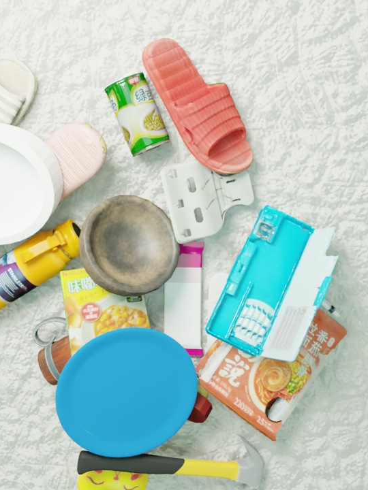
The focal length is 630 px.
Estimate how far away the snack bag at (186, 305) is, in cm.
105.2
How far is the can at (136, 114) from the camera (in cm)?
99.0
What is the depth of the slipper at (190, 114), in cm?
96.1
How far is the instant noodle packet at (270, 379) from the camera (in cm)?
102.9
